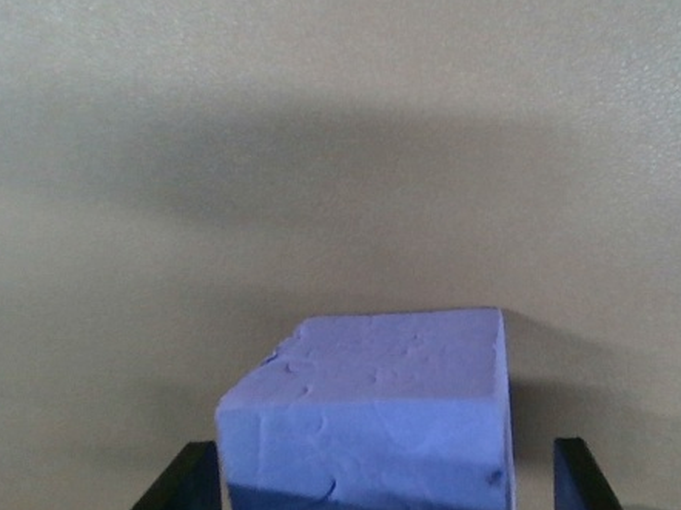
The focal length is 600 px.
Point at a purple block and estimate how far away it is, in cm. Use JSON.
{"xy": [367, 439], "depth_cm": 11.9}
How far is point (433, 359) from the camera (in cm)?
13.8
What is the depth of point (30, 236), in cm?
19.0
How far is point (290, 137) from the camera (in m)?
0.17
